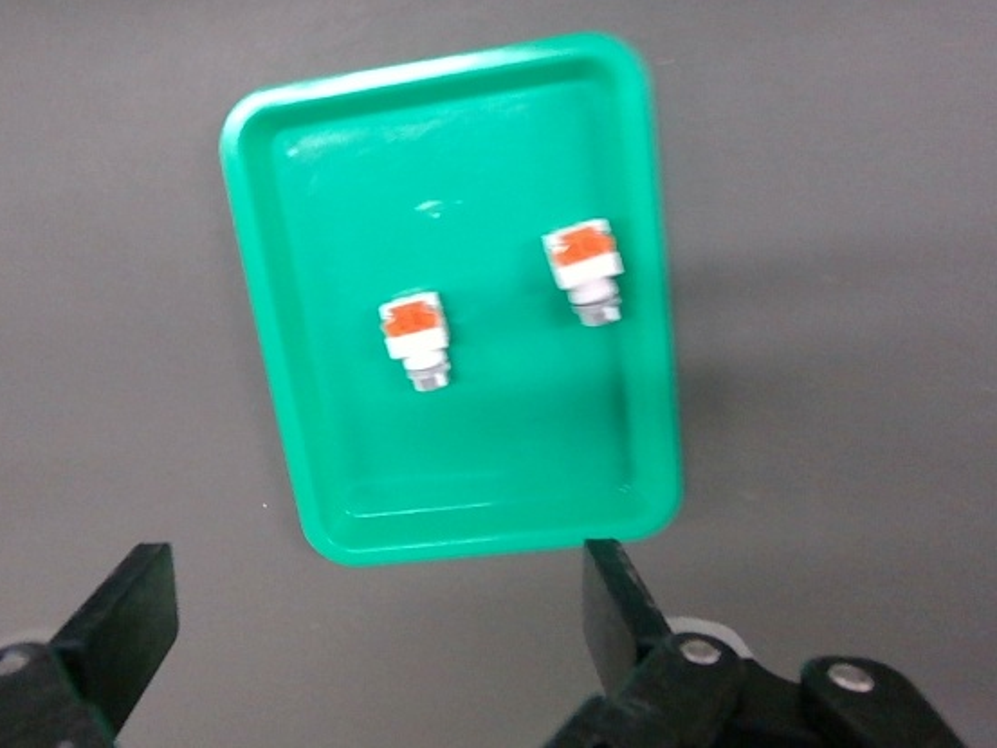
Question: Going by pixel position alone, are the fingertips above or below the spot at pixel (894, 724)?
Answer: Above.

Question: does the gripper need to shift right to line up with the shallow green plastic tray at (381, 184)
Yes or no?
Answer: no

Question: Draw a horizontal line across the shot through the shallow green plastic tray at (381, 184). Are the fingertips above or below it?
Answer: Below.

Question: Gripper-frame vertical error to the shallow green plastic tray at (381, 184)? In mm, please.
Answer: 127 millimetres up.

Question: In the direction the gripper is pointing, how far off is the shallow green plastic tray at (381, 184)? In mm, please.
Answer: Roughly 312 millimetres.

